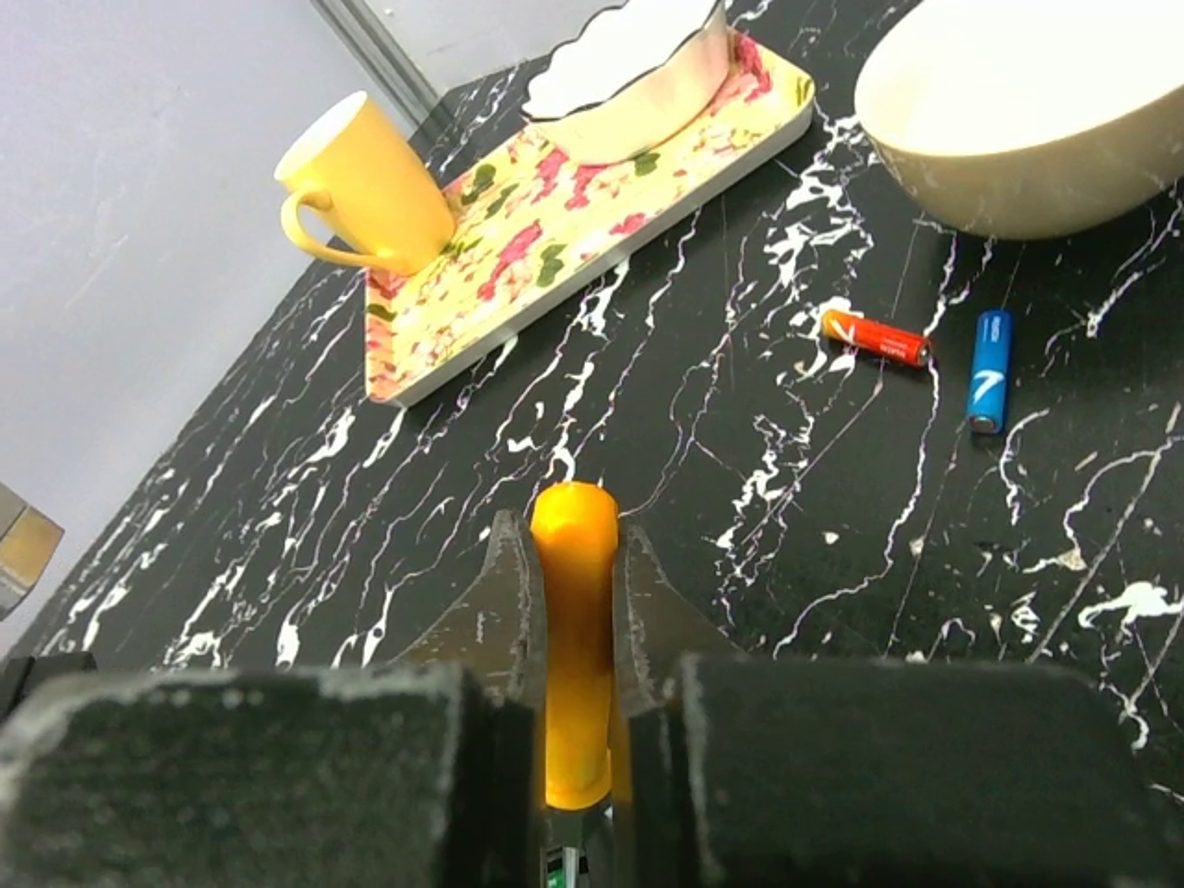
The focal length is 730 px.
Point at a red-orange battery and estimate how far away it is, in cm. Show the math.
Location: (885, 341)
Endpoints: (821, 319), (932, 356)
Apparent span = sqrt((932 - 821)**2 + (356 - 319)**2) = 117 px
Real span ~ 4.3 cm
Distance from the camera = focal length * real span / apparent span = 730 * 4.3 / 117 = 26.8 cm
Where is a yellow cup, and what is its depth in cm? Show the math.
Location: (352, 167)
Endpoints: (304, 134), (412, 272)
Apparent span = sqrt((412 - 304)**2 + (272 - 134)**2) = 175 px
Real span ~ 11.3 cm
Distance from the camera = focal length * real span / apparent span = 730 * 11.3 / 175 = 47.1 cm
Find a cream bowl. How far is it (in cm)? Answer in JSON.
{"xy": [1025, 119], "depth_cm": 25.2}
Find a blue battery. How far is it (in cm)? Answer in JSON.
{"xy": [992, 341], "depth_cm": 23.2}
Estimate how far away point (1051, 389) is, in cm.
22.3
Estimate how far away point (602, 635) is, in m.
0.13
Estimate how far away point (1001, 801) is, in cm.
3.4
